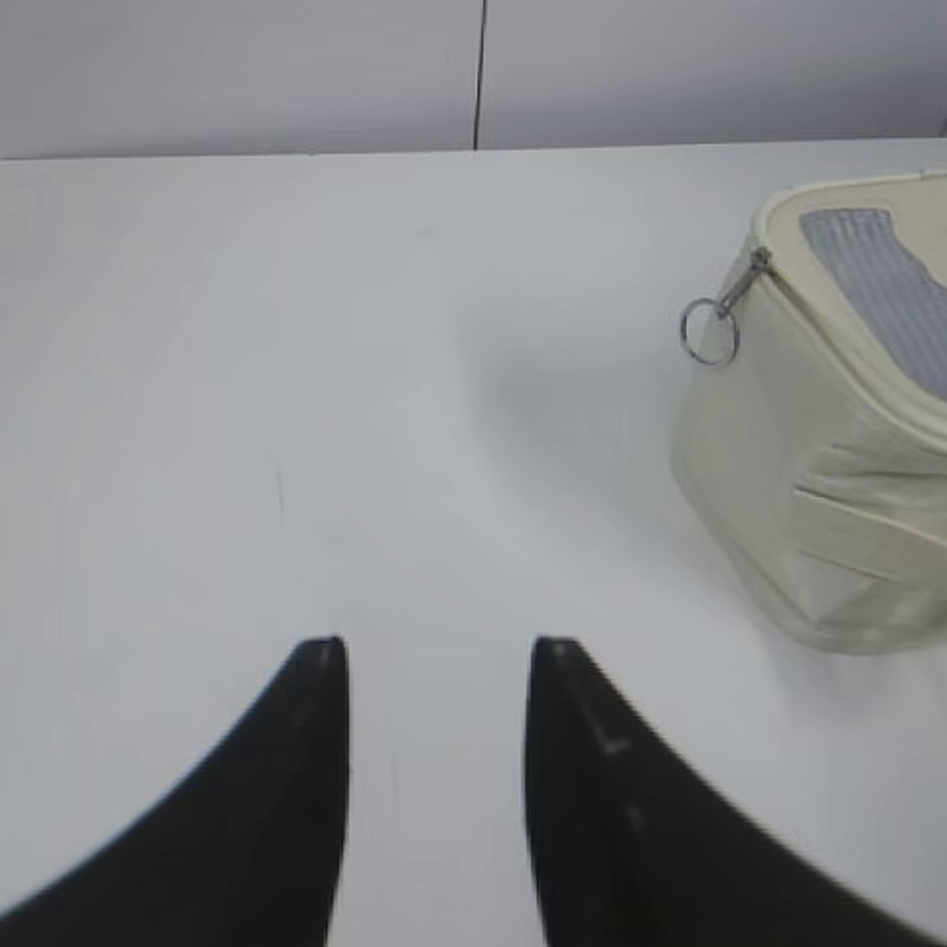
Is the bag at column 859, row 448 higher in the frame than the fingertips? Yes.
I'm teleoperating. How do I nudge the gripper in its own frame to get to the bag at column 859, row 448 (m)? right: 0.152, down: 0.053, forward: 0.219
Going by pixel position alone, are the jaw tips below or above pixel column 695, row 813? Above.
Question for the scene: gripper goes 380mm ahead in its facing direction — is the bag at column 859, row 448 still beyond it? No.
